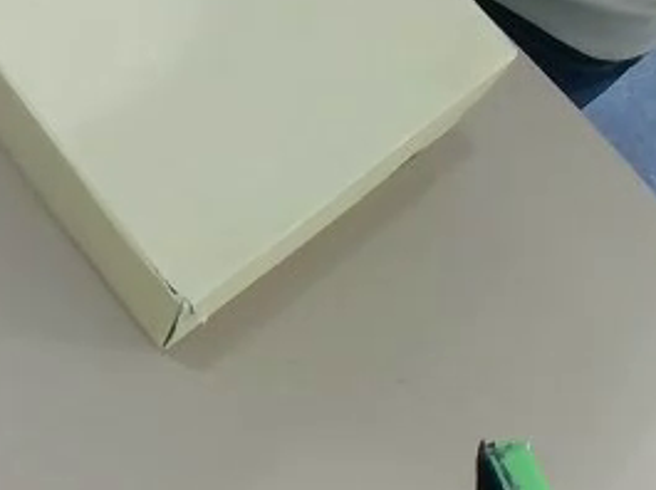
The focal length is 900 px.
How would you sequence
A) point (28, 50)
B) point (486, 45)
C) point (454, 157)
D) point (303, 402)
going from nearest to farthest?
point (28, 50) < point (486, 45) < point (303, 402) < point (454, 157)

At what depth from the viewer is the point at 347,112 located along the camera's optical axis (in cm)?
41.2

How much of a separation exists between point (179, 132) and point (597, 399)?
0.312m

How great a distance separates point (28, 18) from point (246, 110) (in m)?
0.109

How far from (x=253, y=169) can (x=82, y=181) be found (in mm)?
75

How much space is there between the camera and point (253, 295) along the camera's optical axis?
0.502m

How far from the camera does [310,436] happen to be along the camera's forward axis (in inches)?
19.28

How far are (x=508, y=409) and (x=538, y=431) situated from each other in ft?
0.078

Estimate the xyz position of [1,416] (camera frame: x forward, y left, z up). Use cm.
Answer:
(45.1, 17.1, -9.4)

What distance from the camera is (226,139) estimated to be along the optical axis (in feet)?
1.292

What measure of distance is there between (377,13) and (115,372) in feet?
0.763

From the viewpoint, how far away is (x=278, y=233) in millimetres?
387

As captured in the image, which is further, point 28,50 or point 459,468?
point 459,468

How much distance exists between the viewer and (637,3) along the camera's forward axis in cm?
65.3

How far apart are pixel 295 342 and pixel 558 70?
0.409m

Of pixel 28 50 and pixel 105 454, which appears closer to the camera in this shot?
pixel 28 50

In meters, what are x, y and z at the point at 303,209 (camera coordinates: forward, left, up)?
(0.393, 0.011, 0.016)

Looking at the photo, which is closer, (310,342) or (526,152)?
(310,342)

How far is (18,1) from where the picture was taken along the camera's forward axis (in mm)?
387

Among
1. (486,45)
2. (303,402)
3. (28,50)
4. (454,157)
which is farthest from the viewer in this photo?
(454,157)

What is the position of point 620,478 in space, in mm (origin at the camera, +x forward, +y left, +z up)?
(528, -182, -145)

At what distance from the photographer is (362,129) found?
41.1cm

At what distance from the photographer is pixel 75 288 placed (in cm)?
47.9
